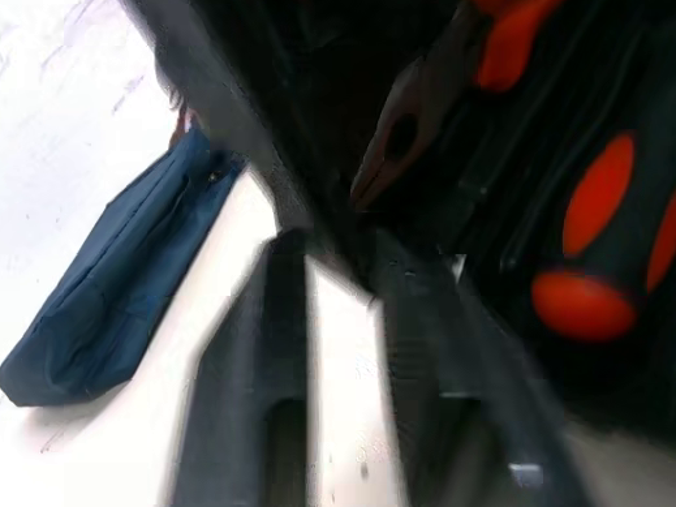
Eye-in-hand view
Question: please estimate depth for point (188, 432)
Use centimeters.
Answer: Roughly 6.1 cm from the viewpoint.

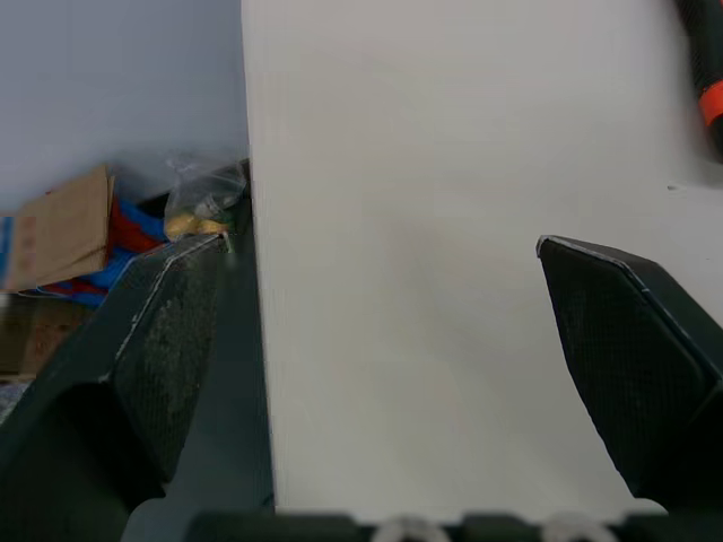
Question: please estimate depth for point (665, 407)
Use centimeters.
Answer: Roughly 6.2 cm from the viewpoint.

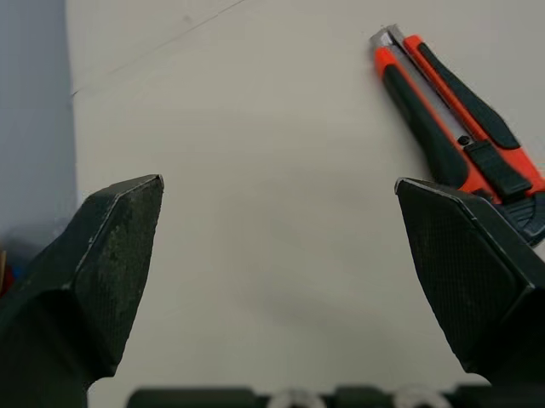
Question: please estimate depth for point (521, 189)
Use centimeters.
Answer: Roughly 14.7 cm from the viewpoint.

